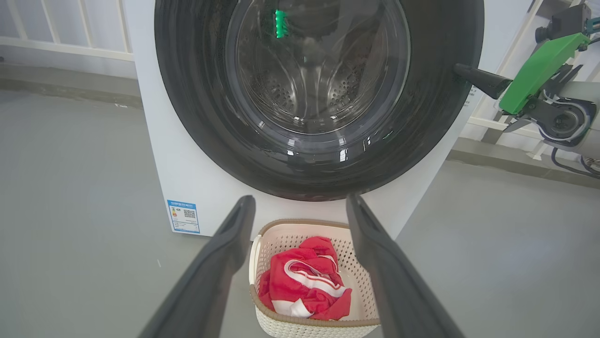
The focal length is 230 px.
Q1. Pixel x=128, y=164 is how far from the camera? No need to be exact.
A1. Somewhere near 86 cm.

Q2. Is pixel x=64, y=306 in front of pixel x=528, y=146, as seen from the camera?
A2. Yes

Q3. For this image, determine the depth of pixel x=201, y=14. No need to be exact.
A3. It's about 32 cm away.

